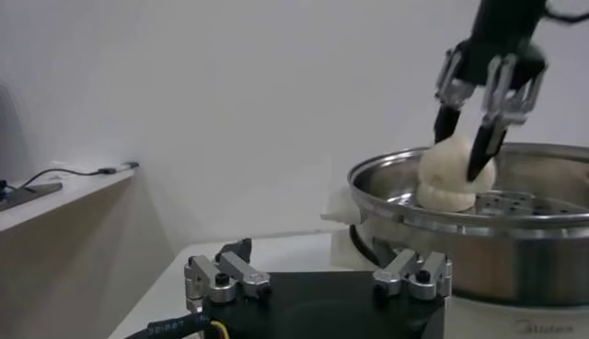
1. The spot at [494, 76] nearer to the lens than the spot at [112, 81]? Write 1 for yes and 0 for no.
1
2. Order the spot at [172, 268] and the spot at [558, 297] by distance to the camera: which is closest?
The spot at [558, 297].
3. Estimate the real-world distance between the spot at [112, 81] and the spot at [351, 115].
21.0 inches.
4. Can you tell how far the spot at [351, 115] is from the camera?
25.9 inches.
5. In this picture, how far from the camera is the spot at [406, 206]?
10.0 inches.
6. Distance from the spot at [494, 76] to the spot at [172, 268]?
25.3 inches.
